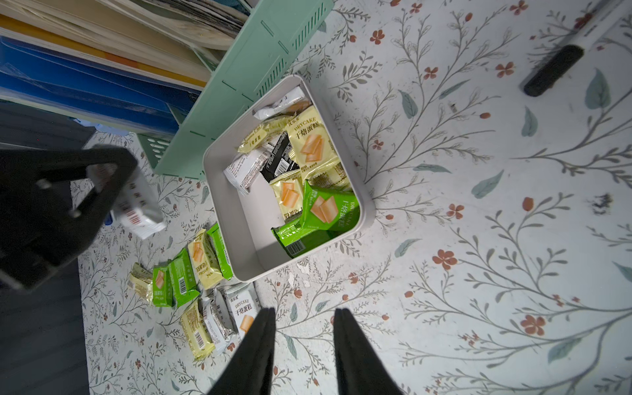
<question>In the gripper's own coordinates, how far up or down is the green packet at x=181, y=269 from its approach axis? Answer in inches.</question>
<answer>Down by 8.1 inches</answer>
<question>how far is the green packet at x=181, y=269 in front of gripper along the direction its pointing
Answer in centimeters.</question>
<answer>23.6 centimeters</answer>
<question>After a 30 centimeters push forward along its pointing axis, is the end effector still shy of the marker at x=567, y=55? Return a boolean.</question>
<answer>False</answer>
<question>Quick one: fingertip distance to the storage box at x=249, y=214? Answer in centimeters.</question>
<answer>26.8 centimeters</answer>
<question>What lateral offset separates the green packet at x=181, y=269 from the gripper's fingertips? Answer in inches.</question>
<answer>Left by 9.0 inches</answer>
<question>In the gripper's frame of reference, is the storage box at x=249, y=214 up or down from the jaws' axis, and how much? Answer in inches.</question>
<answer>Down by 3.7 inches</answer>
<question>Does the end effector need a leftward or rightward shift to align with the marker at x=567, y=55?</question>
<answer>Right</answer>
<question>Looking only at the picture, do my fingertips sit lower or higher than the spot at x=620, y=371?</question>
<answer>Higher</answer>
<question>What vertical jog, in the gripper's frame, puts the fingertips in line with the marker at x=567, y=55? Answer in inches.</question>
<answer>Up by 4.0 inches</answer>
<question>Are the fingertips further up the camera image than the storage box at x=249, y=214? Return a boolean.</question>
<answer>False</answer>
